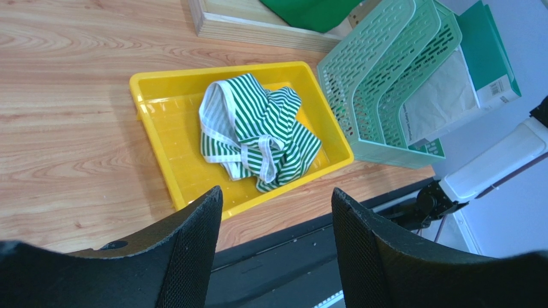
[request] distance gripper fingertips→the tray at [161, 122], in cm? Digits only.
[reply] 37.4
